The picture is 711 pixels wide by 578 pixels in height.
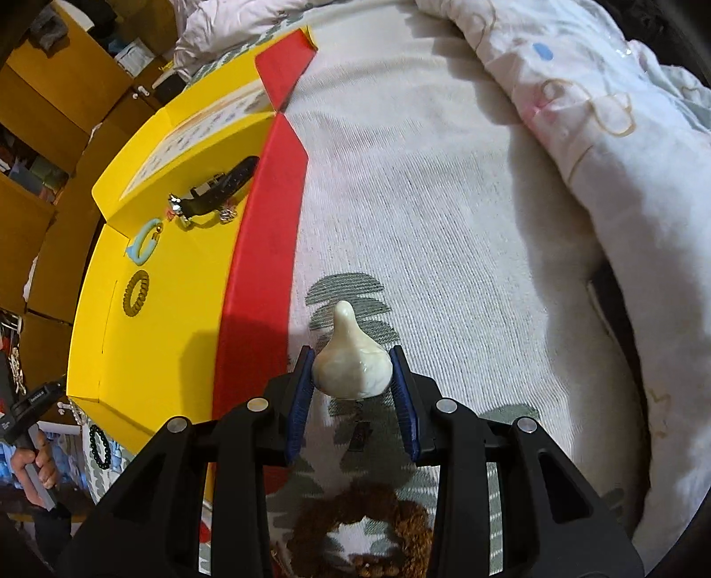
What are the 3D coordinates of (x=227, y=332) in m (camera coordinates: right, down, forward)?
(-0.054, 0.020, 0.111)

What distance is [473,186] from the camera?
0.163 meters

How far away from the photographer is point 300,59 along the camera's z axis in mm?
243

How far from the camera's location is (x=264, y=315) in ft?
0.460

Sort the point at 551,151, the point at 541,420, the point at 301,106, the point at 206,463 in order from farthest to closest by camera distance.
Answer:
the point at 301,106, the point at 551,151, the point at 541,420, the point at 206,463

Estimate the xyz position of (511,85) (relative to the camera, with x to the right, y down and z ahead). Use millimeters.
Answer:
(127, -159, 146)

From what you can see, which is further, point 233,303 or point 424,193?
point 424,193

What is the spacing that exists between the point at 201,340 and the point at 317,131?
0.664ft

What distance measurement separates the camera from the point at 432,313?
0.146 m

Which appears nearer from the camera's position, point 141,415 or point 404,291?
point 404,291

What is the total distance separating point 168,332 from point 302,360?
169mm

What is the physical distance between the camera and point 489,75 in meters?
0.183

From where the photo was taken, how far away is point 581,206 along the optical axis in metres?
0.133

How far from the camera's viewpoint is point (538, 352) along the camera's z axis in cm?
12.5

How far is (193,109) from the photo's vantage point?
1.207ft

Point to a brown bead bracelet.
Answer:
[360, 529]

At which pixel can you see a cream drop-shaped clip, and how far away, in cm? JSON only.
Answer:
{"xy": [351, 367], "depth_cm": 9.8}

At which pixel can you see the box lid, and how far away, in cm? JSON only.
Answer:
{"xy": [209, 120], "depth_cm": 25.8}

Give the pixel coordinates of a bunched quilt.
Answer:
(622,111)

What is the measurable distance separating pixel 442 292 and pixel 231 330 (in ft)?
0.368

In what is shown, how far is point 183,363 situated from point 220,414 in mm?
115
